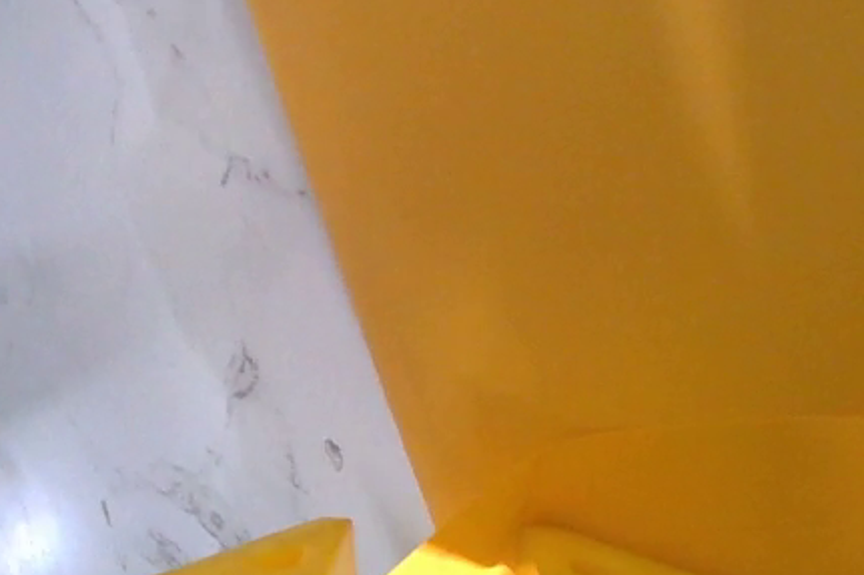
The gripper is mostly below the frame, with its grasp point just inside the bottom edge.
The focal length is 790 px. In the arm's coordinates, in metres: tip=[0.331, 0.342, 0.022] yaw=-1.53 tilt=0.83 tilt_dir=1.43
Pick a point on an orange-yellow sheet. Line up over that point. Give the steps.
Orange-yellow sheet: pixel (696, 75)
Spot straight below the gripper: (439, 563)
Error right in the image ≈ 0.022 m
Error up in the image ≈ 0.057 m
Image right, in the arm's axes = (cos(yaw), sin(yaw)) = (cos(-1.53), sin(-1.53)) = (0.041, -0.999)
Image up, in the arm's axes = (-sin(yaw), cos(yaw)) = (0.999, 0.041)
Move = error right · image right + error up · image up = 0.022 · (0.041, -0.999) + 0.057 · (0.999, 0.041) = (0.058, -0.020) m
New position = tip + move = (0.331, 0.342) + (0.058, -0.020) = (0.389, 0.322) m
Length of the move = √(0.058² + (-0.020)²) = 0.061 m
Lined up before moving (within 0.02 m)? 0.061 ≥ 0.02, so no
